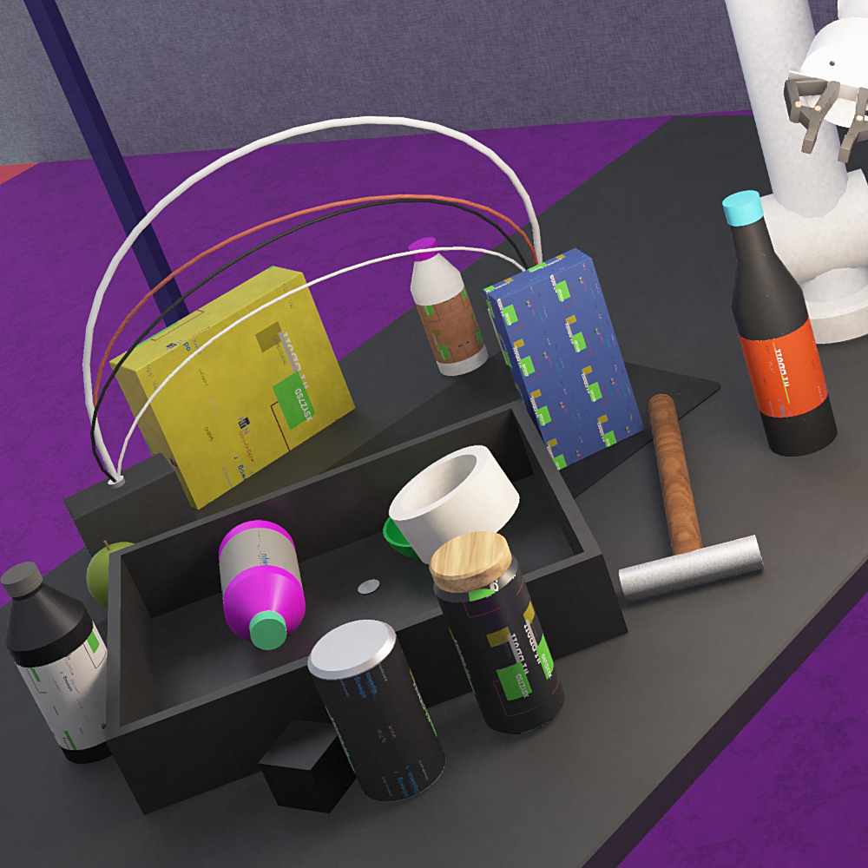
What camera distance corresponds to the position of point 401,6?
15.889ft

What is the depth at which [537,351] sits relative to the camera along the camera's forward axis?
1.54m

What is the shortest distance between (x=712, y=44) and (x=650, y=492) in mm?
3030

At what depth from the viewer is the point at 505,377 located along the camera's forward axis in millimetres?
1795

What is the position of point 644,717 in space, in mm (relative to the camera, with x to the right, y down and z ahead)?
(151, 204, 1238)

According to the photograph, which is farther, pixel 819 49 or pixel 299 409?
pixel 299 409

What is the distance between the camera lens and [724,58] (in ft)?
14.14

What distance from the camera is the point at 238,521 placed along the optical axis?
156.0cm

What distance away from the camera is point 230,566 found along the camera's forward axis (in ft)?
4.88

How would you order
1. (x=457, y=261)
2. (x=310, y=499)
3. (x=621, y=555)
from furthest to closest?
(x=457, y=261)
(x=310, y=499)
(x=621, y=555)

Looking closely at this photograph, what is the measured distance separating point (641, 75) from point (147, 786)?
11.403 ft

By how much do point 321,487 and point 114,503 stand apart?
21.9cm

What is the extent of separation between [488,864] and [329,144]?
4.30 meters

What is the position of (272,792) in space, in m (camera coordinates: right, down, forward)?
(-0.120, 0.267, 1.280)

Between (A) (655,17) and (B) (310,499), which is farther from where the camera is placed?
(A) (655,17)

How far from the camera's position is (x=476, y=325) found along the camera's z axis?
1.83m

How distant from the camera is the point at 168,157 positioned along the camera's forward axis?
575.6 centimetres
